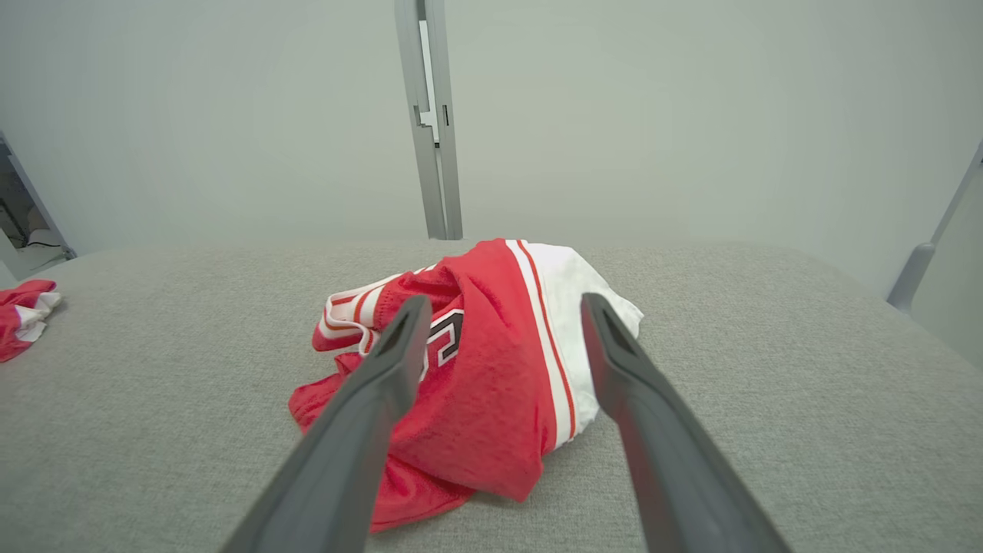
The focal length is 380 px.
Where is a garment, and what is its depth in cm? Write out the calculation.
Location: (507, 404)
Edges: (432, 265), (514, 498)
Span in pixels = sqrt((514 - 432)^2 + (498 - 265)^2) = 247 px
Actual span ≈ 12.9 cm
Distance = focal length * actual span / span in pixels = 380 * 12.9 / 247 = 19.8 cm
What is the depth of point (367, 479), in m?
0.07
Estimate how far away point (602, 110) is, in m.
0.67
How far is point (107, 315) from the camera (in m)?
0.36
